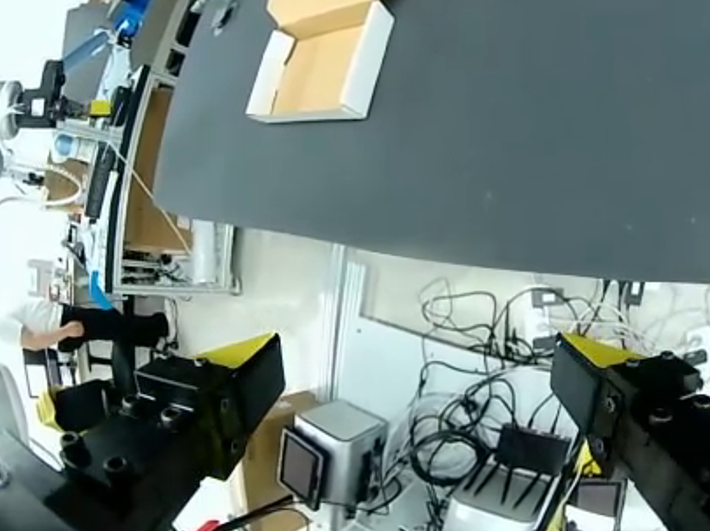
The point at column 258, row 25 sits 58 centimeters from the camera.
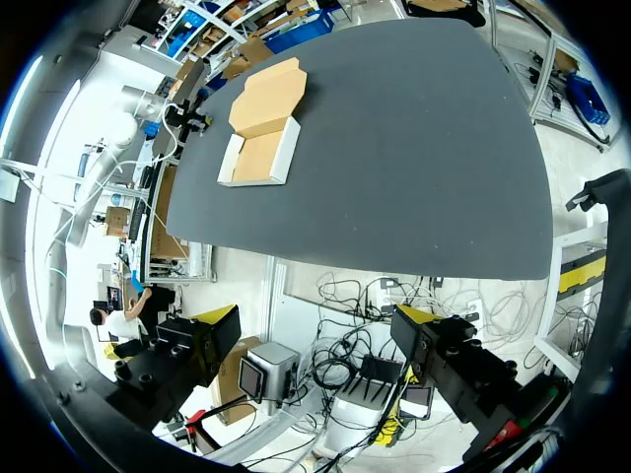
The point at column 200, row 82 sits 165 centimeters from the camera.
